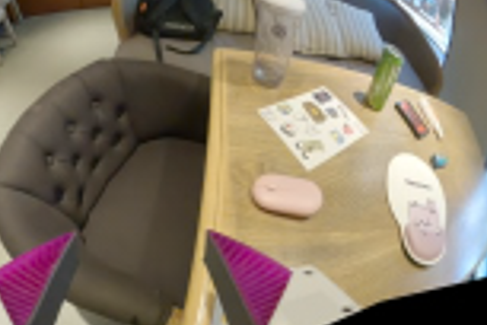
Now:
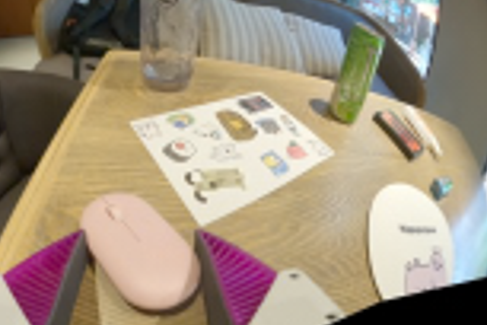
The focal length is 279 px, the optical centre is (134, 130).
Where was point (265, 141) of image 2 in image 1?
[331, 123]
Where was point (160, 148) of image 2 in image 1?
[278, 127]
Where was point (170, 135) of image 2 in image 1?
[281, 119]
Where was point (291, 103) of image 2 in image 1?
[342, 96]
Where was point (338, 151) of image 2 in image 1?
[371, 130]
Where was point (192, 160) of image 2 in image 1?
[297, 135]
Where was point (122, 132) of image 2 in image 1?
[254, 117]
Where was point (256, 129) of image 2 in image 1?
[325, 114]
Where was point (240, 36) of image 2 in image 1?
hidden
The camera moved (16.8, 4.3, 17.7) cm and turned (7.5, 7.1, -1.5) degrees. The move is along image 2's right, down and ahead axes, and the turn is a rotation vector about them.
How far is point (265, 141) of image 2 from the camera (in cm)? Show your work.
Same point in image 1: (331, 123)
Lens distortion: too large to triangulate
Depth ≈ 30.0 cm
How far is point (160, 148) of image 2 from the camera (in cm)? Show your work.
Same point in image 1: (278, 127)
Lens distortion: too large to triangulate
Depth ≈ 29.0 cm
